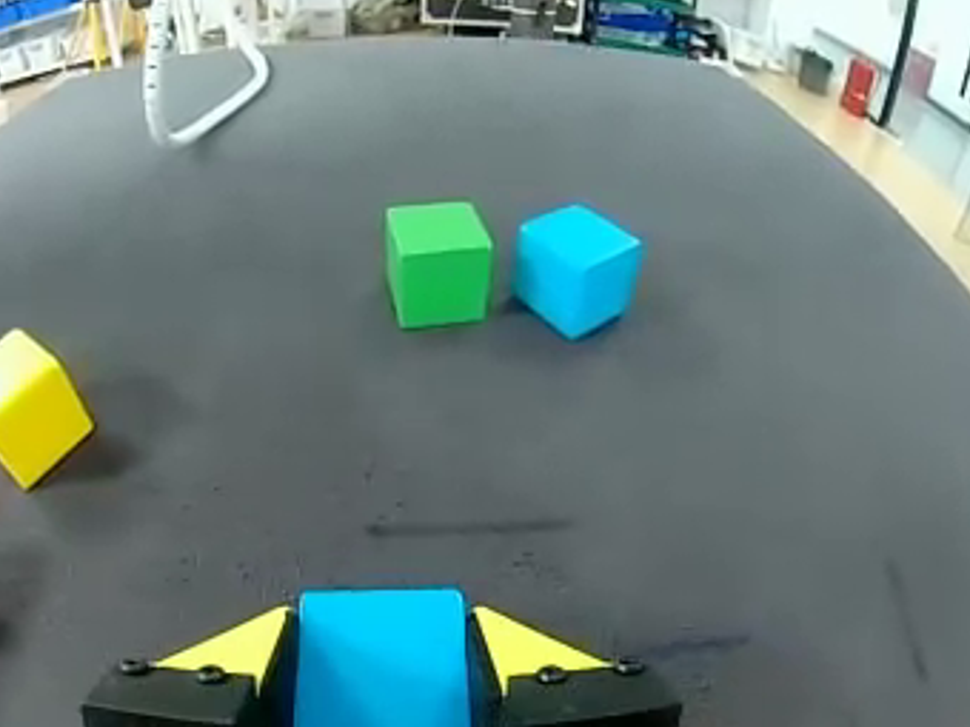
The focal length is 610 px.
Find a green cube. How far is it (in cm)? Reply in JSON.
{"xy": [437, 246], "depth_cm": 18.2}
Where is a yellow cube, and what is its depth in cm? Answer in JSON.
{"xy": [15, 392], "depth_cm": 14.0}
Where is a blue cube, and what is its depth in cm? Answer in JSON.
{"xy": [577, 260], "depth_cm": 17.8}
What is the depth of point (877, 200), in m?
0.29
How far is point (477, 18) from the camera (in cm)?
296.5
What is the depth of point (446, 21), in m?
3.04
